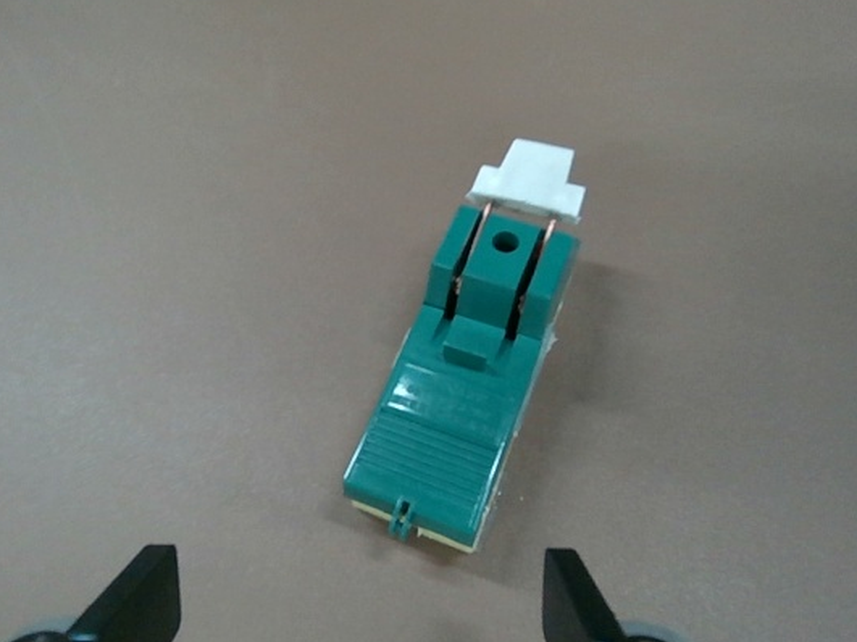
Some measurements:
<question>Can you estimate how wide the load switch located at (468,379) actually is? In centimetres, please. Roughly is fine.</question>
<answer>Something like 4 centimetres.</answer>
